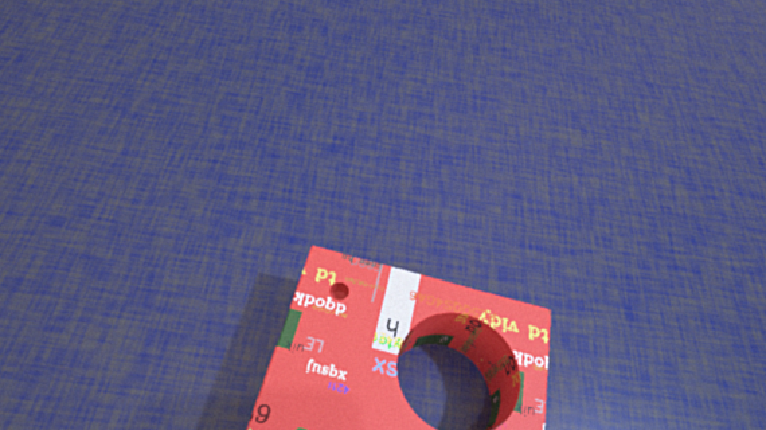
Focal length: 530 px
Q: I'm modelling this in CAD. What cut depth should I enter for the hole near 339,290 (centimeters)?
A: 0.6
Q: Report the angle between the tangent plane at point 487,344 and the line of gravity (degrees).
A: 0
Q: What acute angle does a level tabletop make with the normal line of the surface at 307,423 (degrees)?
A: 90
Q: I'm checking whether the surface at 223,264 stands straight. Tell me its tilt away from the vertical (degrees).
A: 90
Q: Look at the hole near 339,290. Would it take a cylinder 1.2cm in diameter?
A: no
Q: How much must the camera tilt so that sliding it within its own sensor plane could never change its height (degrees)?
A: 35
